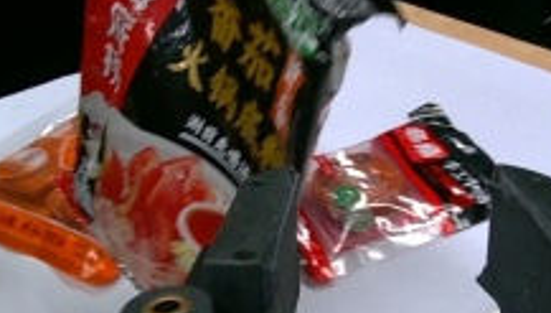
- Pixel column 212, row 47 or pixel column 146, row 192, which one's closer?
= pixel column 212, row 47
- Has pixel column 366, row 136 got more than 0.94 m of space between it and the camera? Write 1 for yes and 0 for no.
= 0
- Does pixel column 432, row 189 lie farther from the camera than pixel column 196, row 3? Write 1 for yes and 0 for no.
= 1
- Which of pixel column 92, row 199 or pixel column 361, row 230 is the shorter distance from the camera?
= pixel column 92, row 199
